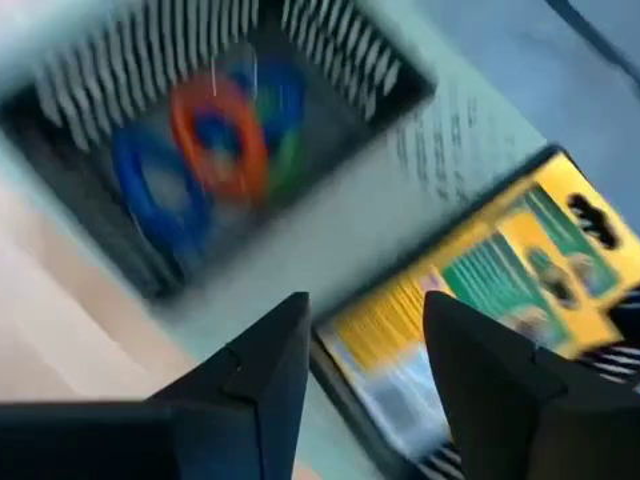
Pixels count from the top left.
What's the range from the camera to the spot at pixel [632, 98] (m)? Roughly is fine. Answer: About 0.43 m
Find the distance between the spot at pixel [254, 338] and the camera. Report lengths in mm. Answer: About 79 mm
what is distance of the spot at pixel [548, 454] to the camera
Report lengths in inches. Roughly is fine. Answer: About 2 in
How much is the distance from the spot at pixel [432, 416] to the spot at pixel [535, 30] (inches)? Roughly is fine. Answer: About 15 in
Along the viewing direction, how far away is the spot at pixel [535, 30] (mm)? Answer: About 421 mm
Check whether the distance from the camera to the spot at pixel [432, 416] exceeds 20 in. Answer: No
